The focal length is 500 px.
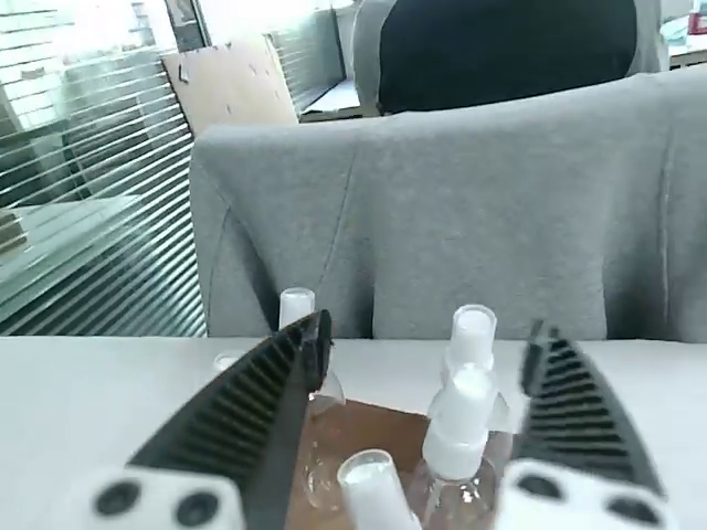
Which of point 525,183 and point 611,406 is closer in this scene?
point 611,406

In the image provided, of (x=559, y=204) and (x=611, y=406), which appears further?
(x=559, y=204)

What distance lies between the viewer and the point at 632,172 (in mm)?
372

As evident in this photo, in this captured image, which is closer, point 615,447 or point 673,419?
point 615,447

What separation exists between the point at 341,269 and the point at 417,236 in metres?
0.090

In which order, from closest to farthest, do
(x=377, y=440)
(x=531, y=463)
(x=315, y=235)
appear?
(x=531, y=463)
(x=377, y=440)
(x=315, y=235)

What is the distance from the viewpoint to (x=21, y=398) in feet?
1.558

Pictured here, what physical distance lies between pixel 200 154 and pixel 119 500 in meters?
0.415

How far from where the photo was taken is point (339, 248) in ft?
1.532

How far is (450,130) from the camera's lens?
375 millimetres

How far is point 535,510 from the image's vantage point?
7.0 cm

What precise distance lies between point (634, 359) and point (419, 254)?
0.640 feet

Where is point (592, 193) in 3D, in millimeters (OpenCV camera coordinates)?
(176, -55, 383)

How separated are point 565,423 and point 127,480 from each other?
0.241 ft

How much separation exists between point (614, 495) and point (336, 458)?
11.29 inches

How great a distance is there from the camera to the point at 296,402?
0.368ft

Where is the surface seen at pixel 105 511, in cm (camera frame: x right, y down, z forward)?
(-3.6, 3.5, 7.0)

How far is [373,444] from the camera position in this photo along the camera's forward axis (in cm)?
33.4

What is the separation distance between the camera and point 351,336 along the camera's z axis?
52.5 centimetres

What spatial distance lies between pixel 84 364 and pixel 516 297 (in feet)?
1.415

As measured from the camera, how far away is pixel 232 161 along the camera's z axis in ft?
1.463

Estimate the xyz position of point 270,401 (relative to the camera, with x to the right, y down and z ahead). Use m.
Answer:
(-0.019, 0.028, 0.101)

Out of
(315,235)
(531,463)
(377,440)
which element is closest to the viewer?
(531,463)
